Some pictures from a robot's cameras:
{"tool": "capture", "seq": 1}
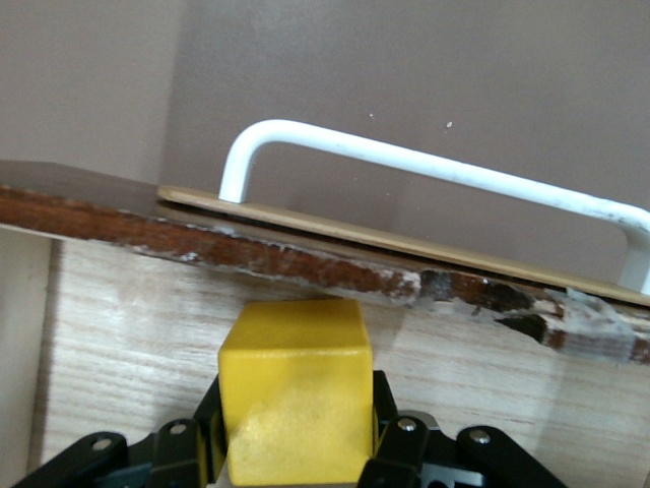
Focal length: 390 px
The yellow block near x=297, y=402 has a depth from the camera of 127 mm.
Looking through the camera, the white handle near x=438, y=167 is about 131 mm away.
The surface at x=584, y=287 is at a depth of 134 mm.
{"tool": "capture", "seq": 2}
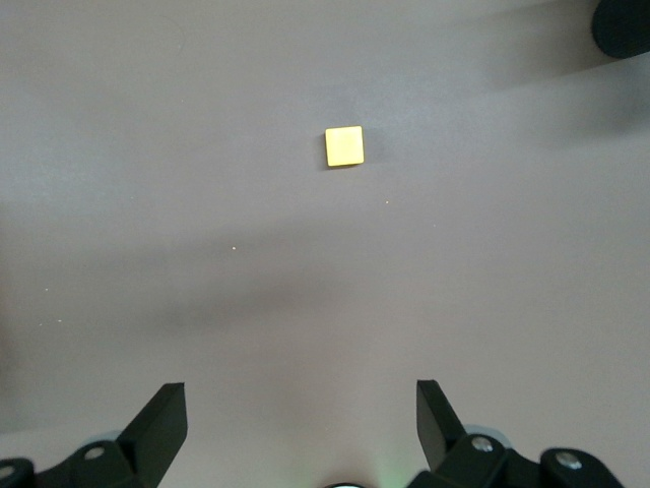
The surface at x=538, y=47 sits 550 mm from the camera.
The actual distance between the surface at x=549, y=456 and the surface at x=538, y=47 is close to 612 mm.
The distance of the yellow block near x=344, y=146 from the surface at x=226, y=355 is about 383 mm.
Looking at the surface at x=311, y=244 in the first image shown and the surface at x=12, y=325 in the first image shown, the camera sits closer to the surface at x=311, y=244 in the first image shown.
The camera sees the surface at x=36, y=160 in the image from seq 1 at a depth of 260 mm.
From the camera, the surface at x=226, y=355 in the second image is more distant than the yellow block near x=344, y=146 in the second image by 113 mm.
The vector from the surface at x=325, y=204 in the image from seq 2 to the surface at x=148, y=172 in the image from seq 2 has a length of 270 mm.
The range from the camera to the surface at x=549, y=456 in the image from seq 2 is 98 mm.
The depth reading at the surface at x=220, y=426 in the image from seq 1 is 131 mm.
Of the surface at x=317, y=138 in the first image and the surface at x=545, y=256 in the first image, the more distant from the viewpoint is the surface at x=545, y=256 in the first image.
